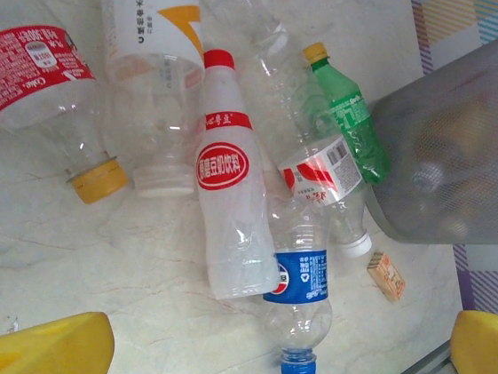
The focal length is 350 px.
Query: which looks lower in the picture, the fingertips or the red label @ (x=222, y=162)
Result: the fingertips
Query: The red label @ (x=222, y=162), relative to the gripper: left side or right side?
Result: left
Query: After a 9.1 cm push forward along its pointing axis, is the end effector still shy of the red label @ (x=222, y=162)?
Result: yes
